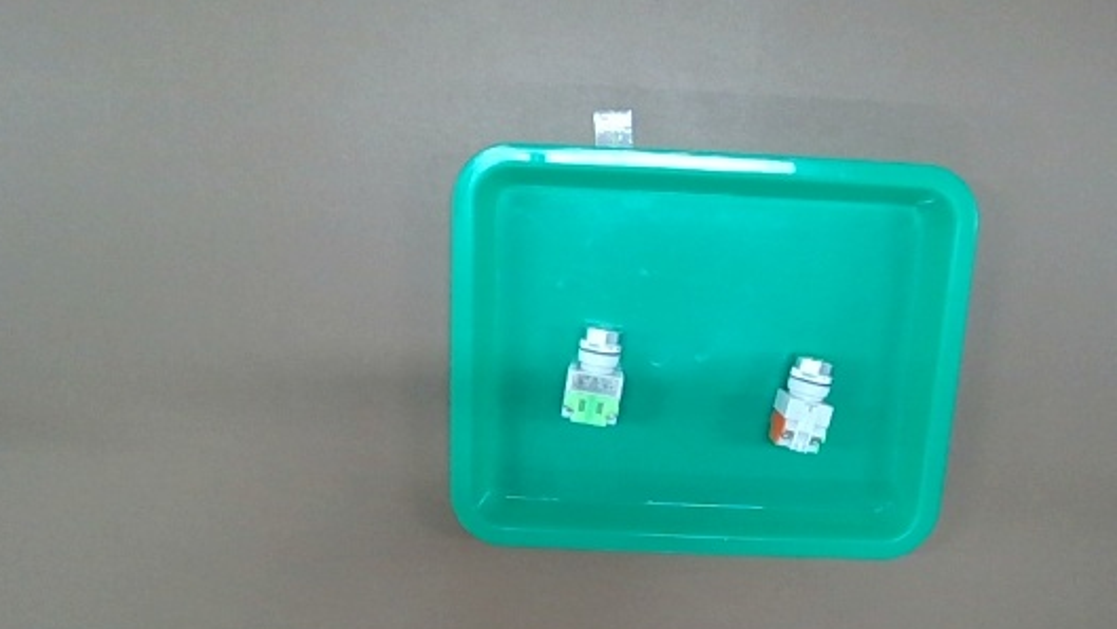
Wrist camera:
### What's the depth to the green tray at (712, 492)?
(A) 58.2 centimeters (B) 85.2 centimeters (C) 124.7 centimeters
(A)

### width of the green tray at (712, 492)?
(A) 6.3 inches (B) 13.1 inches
(B)

